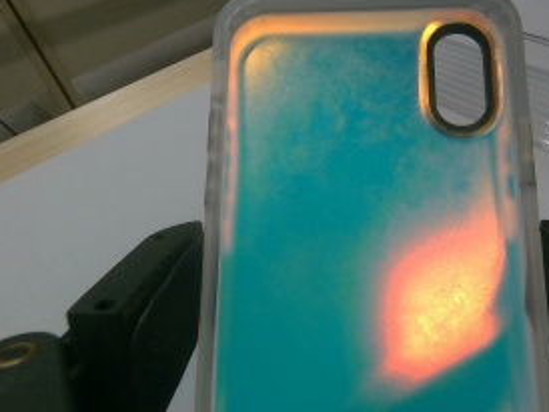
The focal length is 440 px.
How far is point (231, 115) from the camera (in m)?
0.088
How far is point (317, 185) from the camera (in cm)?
8.7
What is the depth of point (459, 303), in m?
0.083
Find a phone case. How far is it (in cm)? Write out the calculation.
Pixel: (375, 357)
Edge pixels: (207, 223), (535, 223)
Size in pixels = 535 - 207 = 328 px
Real size ≈ 6.4 cm
Distance = focal length · real size / size in pixels = 440 · 6.4 / 328 = 8.6 cm
